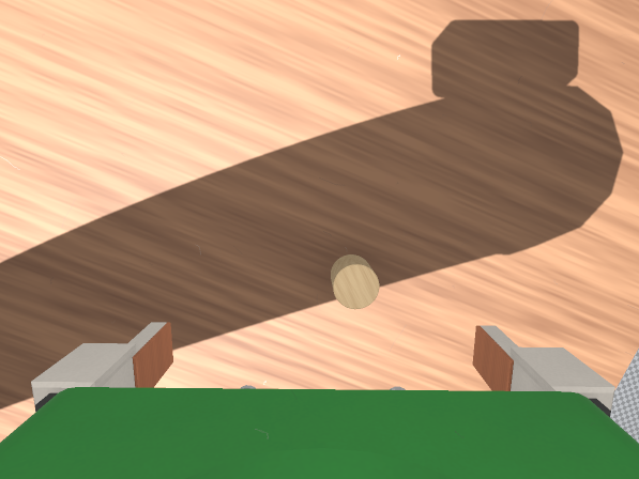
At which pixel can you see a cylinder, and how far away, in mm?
[354,281], 234 mm

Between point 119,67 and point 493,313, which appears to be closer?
point 119,67

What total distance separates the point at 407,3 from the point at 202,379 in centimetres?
28.1

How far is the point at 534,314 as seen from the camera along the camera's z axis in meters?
0.274

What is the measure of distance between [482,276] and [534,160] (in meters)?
0.084

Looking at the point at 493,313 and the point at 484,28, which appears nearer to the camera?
the point at 484,28

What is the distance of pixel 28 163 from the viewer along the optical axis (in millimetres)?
252

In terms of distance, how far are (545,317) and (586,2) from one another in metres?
0.205

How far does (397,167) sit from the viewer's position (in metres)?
0.257

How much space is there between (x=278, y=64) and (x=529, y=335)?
0.251 m

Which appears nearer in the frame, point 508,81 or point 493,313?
point 508,81

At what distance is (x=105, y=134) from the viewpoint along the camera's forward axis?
250 millimetres

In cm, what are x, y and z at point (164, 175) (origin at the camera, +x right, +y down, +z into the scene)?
(-10.0, -4.1, 25.5)

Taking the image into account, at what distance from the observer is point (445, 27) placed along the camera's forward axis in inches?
9.65

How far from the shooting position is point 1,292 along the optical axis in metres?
0.264

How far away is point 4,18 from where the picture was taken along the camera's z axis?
0.239m

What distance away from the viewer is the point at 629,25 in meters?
0.247

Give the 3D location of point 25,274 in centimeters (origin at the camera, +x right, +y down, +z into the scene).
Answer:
(-19.6, 2.3, 26.2)
